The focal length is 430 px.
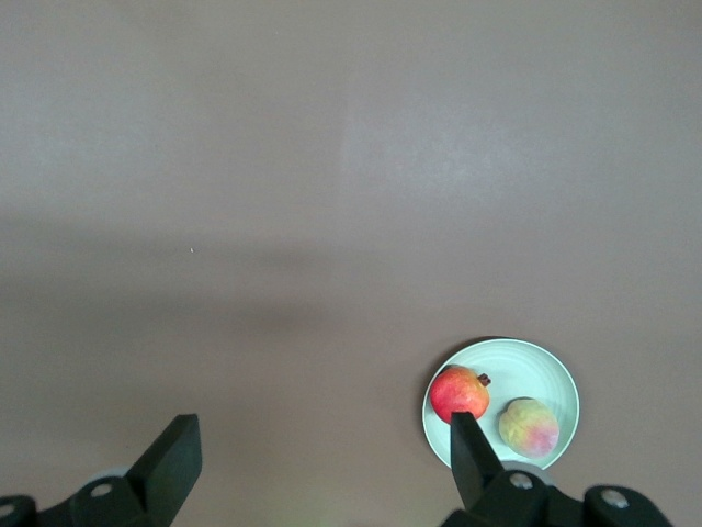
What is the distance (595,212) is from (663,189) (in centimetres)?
9.4

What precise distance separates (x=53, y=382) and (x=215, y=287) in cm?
31.0

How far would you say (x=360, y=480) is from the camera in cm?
66.6

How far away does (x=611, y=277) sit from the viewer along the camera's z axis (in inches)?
23.54

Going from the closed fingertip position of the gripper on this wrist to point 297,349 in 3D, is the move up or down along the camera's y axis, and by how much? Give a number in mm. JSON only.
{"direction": "down", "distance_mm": 66}

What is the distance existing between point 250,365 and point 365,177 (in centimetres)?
32.7

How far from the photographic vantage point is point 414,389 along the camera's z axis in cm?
63.9

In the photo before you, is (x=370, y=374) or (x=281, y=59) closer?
(x=281, y=59)

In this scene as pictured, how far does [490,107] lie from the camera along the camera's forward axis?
1.862 ft

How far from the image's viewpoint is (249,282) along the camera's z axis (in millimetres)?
621

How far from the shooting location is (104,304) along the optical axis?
635mm

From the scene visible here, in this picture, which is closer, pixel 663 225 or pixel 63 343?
pixel 663 225

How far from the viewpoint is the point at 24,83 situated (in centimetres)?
58.8

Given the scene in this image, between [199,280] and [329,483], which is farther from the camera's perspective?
[329,483]

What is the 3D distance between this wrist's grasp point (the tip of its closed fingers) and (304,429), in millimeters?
534

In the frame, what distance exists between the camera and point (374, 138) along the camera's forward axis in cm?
58.1

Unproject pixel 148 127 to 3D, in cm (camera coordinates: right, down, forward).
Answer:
(-28.8, -19.2, 59.1)

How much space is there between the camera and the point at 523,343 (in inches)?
23.89

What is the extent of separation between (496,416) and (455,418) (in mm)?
558

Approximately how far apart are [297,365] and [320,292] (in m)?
0.118

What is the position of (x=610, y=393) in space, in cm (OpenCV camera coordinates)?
(38.2, 19.1, 62.6)

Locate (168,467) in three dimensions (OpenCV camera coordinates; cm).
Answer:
(-5.4, 5.9, 12.3)

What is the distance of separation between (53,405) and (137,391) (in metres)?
0.143

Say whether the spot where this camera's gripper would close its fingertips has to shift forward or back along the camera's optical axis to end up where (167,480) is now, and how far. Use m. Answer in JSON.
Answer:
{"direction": "back", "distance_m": 0.041}

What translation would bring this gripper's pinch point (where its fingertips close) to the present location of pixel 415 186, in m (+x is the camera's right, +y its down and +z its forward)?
(0.096, -0.169, 0.425)
